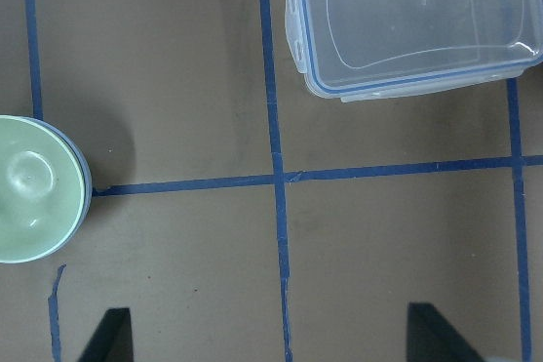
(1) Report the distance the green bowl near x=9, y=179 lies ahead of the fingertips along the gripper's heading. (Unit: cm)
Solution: 30.3 cm
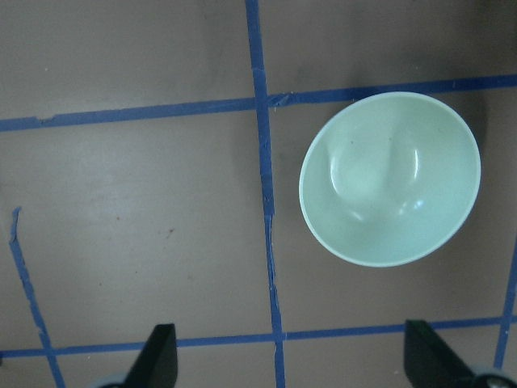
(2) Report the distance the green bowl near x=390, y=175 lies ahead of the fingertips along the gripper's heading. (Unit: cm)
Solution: 18.2 cm
